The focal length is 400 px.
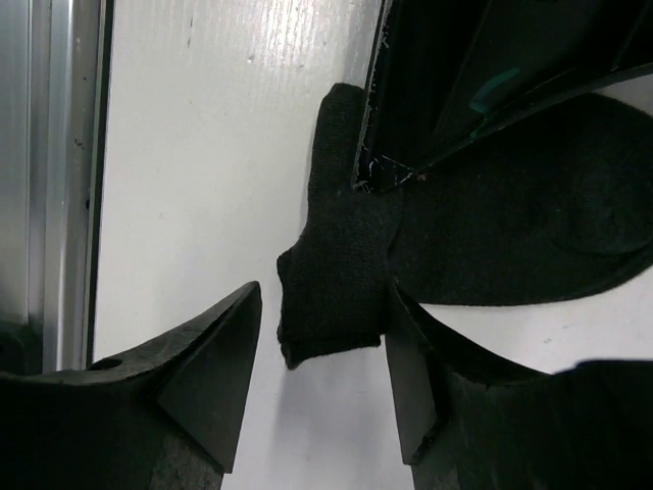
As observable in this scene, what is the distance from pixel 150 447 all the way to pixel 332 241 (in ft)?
0.30

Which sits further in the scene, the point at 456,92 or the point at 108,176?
the point at 108,176

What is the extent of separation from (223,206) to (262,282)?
39mm

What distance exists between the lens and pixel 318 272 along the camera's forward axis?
0.467 feet

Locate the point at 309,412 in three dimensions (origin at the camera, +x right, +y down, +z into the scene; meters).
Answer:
(-0.013, 0.087, 0.204)

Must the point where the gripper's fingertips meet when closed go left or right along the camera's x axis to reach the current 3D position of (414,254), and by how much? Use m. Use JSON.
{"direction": "right", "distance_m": 0.040}

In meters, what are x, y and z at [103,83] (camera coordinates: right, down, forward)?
(-0.103, -0.071, 0.177)

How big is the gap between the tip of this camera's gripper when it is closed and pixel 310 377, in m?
0.07

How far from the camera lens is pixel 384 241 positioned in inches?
6.01

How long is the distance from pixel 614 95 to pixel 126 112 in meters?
0.21

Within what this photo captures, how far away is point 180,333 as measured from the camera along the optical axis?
97mm

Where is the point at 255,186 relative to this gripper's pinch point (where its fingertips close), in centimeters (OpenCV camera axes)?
(-3.0, -4.4, 3.1)

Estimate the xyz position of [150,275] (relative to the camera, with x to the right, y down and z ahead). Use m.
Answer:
(-0.089, 0.016, 0.194)

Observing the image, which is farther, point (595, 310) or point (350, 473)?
point (350, 473)

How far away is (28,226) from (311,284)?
15.0cm

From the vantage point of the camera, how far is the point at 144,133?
0.587ft

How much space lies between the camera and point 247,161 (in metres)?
0.18

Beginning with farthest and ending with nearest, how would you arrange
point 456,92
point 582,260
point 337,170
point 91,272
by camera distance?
point 91,272, point 582,260, point 337,170, point 456,92

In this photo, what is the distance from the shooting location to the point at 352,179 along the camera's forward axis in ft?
0.49

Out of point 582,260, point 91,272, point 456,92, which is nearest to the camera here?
point 456,92

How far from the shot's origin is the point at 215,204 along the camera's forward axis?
0.18 m

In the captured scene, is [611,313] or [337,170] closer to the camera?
[337,170]

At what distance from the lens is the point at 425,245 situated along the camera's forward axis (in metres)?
0.17

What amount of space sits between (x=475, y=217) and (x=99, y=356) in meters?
0.20

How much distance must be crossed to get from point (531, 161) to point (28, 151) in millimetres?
223

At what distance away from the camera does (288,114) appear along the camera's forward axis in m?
0.17

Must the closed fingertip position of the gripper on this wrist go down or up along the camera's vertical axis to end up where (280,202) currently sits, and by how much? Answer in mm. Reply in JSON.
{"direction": "up", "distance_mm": 37}
